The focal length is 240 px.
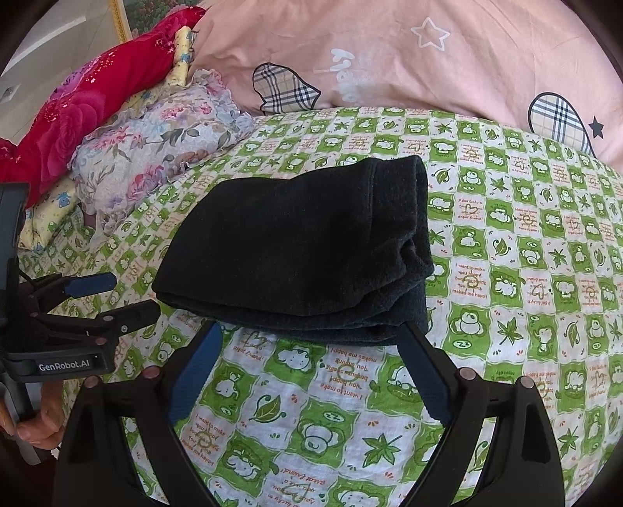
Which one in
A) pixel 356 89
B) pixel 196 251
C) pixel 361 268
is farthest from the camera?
pixel 356 89

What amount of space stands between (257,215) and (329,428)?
166 mm

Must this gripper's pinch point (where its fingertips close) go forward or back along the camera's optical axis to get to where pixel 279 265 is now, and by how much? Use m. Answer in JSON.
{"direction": "forward", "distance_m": 0.033}

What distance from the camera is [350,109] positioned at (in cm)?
35.6

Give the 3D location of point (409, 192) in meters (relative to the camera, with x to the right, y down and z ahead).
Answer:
(0.064, -0.041, 0.139)

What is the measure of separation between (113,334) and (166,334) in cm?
11.3

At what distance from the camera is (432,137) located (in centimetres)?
27.3

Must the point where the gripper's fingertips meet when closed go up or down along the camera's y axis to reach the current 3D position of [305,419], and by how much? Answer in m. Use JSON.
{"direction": "down", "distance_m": 0.074}

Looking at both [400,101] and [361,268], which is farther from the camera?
[400,101]

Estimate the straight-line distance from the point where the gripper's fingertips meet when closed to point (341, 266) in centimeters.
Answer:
4.0

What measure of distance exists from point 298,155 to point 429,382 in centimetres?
33.1

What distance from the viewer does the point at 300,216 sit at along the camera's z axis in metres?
0.176

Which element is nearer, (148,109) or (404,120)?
(404,120)

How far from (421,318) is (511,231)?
0.173 meters

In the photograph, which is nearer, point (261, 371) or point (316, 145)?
point (261, 371)

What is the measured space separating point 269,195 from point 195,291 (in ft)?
0.312

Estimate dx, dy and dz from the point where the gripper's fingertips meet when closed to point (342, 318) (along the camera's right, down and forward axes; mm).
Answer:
(19, -1, 8)

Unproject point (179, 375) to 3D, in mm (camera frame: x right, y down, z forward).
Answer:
(-47, 42, 69)

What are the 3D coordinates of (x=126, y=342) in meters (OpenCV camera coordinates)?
(-0.210, 0.098, 0.204)

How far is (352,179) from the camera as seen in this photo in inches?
6.16

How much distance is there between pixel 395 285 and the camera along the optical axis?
0.125 m

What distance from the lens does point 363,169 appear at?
15.2cm

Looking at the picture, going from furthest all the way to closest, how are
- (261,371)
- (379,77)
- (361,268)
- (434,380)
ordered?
(379,77) → (261,371) → (361,268) → (434,380)

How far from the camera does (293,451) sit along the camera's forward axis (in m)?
0.122

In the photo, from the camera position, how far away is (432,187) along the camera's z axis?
25.0 cm

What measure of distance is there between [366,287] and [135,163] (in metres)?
0.497

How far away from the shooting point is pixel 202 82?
44.5 cm
